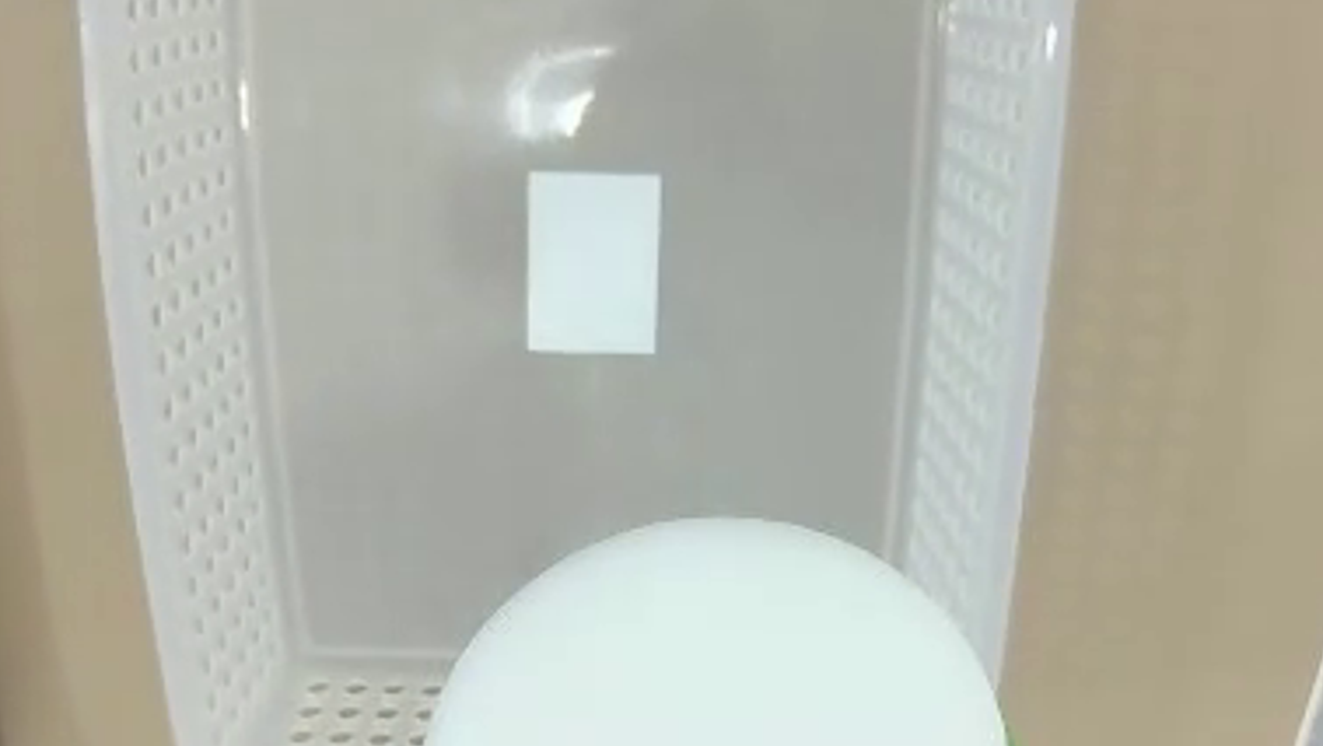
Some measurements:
Please work out how wide the small white label is. (in metres)
Around 0.036 metres.
